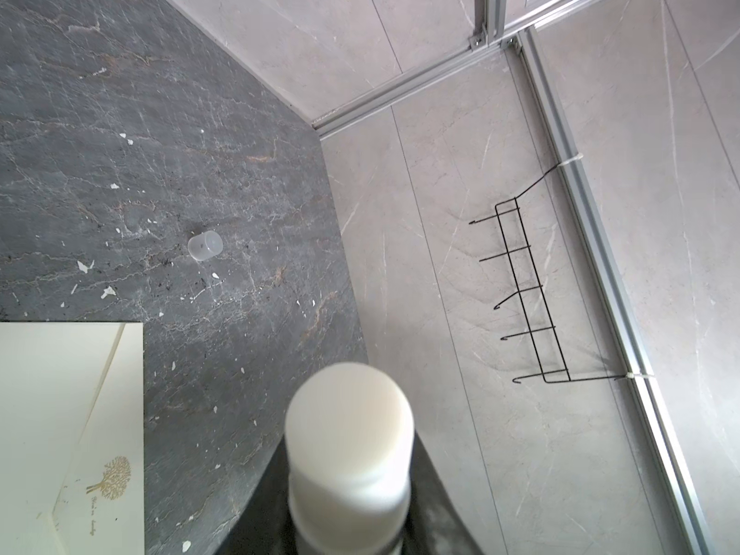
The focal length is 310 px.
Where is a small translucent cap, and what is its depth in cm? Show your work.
Position in the image: (205, 245)
Edge pixels: (189, 252), (221, 239)
Size in the image = sqrt((221 - 189)^2 + (252 - 239)^2) = 35 px
Actual size ≈ 3.5 cm
Depth = focal length * actual size / size in the image = 310 * 3.5 / 35 = 31.0 cm
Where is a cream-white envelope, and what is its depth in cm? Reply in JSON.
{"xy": [28, 433], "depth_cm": 18.8}
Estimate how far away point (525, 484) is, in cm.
60.7
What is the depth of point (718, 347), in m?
0.506
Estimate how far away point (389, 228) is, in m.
0.738
